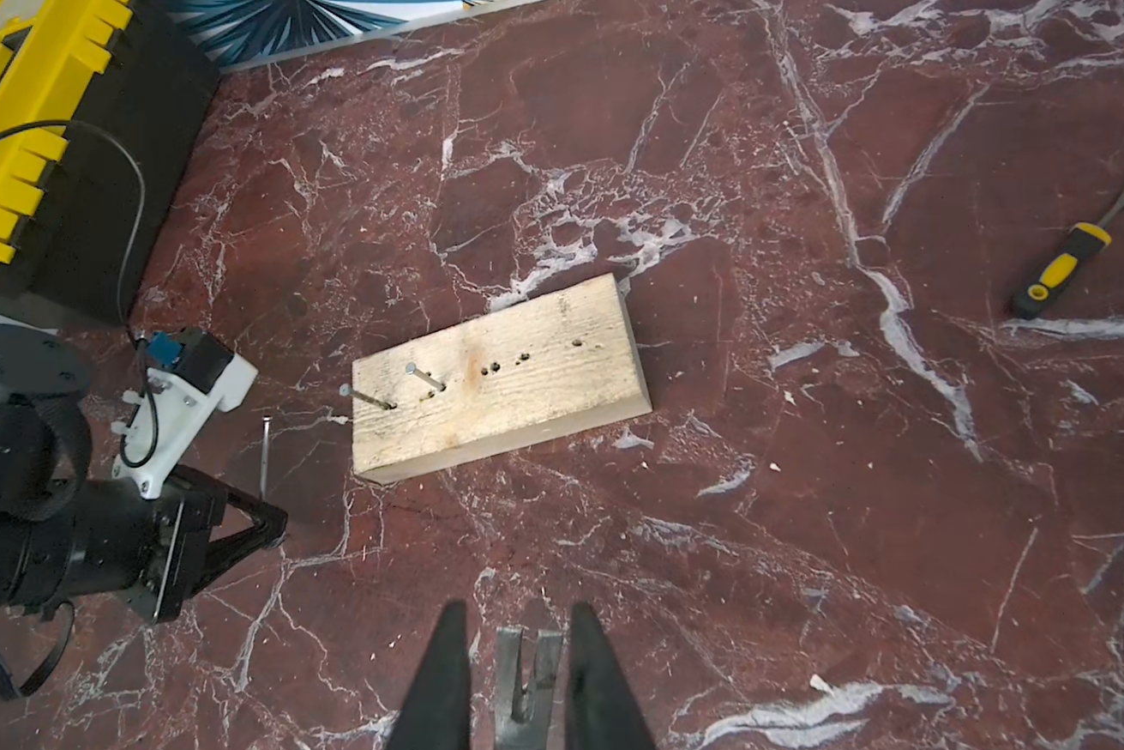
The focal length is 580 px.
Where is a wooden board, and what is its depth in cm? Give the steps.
Position in the image: (537, 367)
Opposite edges: (354, 418), (633, 342)
Apparent size = √((633 - 354)² + (418 - 342)²) = 289 px
Real size ≈ 20.2 cm
Depth = focal length · real size / apparent size = 580 · 20.2 / 289 = 40.5 cm
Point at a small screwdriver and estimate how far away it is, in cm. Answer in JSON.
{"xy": [1086, 238], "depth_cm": 31.6}
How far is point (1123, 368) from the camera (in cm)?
29.8
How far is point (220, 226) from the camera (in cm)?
61.7
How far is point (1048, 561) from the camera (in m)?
0.281
